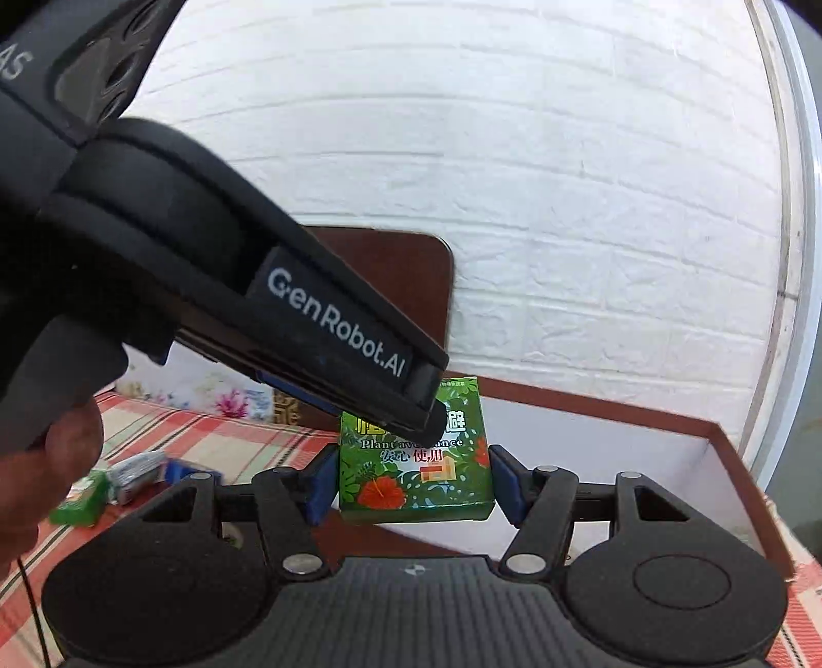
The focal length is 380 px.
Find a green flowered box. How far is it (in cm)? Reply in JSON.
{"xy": [416, 463], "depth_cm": 12.4}
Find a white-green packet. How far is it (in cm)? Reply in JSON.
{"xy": [136, 470], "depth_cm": 24.8}
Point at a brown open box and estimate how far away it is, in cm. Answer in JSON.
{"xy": [720, 437], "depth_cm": 24.1}
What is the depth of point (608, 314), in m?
0.410
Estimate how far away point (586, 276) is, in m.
0.402
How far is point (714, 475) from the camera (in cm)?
23.2
